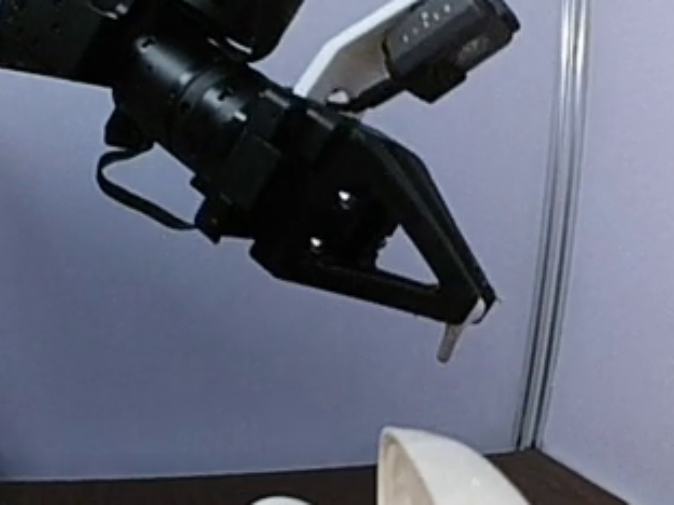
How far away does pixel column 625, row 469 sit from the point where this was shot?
That's 31 inches.
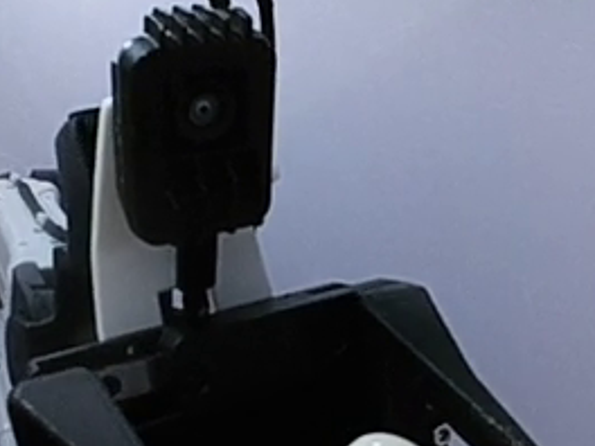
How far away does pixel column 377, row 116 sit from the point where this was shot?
That's 28 inches.
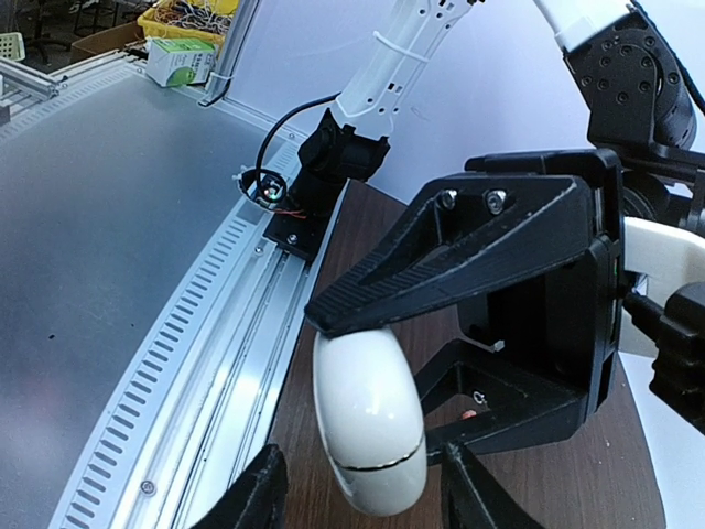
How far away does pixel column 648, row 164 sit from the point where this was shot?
That's 6 inches.
